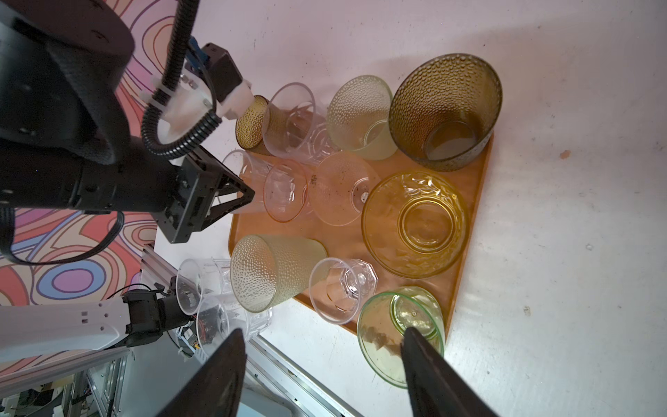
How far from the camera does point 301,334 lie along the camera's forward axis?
1.168ft

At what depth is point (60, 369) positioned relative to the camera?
23.69 inches

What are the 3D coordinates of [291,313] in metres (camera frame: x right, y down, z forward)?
(-0.044, 0.156, 0.369)

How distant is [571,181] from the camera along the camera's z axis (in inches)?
8.03

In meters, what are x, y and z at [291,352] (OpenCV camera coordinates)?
(-0.044, 0.211, 0.364)

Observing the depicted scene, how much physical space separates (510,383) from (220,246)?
1.562 ft

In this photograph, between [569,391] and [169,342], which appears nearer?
[569,391]

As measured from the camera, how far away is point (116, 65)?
0.11 m

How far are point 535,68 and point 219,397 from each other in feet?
1.10

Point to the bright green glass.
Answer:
[397, 335]

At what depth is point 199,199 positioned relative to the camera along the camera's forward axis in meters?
0.20

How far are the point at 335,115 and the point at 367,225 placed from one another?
12.6 cm

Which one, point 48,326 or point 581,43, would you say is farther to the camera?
point 48,326

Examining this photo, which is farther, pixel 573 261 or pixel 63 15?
pixel 573 261

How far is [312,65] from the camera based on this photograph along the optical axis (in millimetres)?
381

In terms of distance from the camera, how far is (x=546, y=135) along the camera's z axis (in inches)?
8.48

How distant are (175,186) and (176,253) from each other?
18.76 inches

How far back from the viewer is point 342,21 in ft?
1.16
